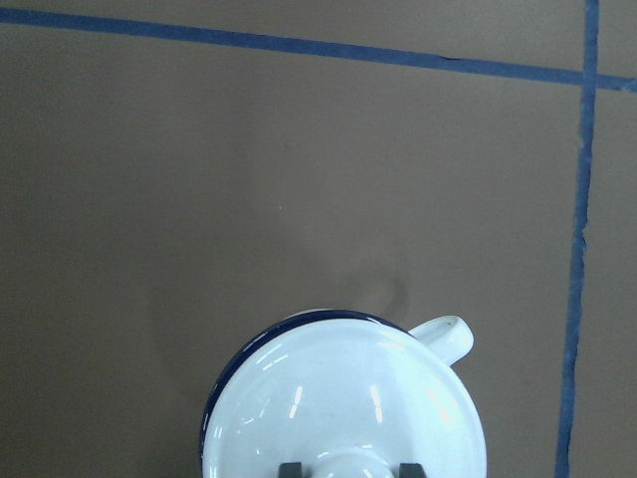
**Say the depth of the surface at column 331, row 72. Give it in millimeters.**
303 mm or so.

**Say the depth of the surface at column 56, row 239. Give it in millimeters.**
289 mm or so.

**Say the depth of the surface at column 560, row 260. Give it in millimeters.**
302 mm or so.

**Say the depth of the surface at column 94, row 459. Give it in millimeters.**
282 mm or so.

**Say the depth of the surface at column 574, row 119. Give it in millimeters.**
308 mm or so.

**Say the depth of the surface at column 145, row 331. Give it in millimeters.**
288 mm or so.

